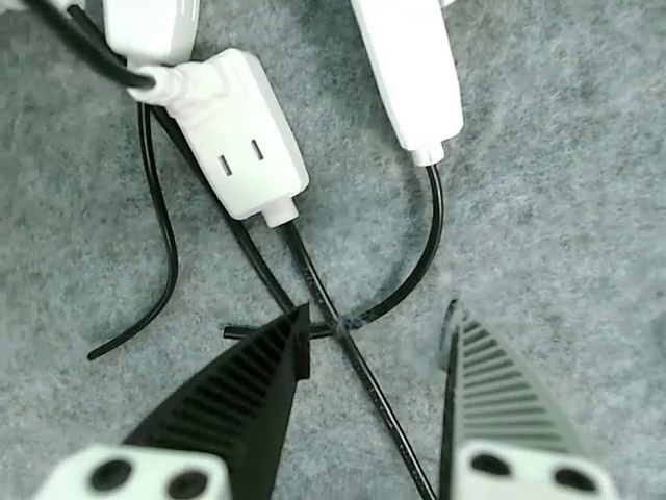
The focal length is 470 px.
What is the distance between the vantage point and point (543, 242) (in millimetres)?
161

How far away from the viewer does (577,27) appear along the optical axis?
0.467ft

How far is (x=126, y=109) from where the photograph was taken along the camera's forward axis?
0.170 meters

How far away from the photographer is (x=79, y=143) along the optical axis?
0.577ft

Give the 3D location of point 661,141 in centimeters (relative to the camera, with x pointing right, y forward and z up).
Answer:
(10.4, 14.8, 3.5)

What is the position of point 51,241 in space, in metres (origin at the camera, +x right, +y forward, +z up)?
(-0.112, 0.189, 0.004)

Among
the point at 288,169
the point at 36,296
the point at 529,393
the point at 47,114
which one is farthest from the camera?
the point at 36,296

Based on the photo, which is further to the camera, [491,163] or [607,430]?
[607,430]

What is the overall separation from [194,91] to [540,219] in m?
0.117

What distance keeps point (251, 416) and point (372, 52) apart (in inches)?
3.71

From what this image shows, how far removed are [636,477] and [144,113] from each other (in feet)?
0.753

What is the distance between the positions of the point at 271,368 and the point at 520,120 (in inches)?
4.37

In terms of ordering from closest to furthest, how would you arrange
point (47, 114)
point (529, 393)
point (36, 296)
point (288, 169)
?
point (529, 393)
point (288, 169)
point (47, 114)
point (36, 296)

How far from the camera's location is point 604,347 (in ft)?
0.552

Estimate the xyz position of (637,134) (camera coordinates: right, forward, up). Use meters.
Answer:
(0.096, 0.148, 0.037)

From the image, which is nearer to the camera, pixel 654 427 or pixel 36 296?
pixel 654 427

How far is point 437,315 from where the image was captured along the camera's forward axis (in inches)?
6.88

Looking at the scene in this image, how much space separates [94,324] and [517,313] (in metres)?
0.169

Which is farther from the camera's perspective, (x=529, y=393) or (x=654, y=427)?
(x=654, y=427)

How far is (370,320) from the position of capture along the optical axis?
0.576 feet

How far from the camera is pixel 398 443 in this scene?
0.186 m

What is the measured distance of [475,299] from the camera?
17.1cm

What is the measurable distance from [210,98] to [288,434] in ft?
0.451
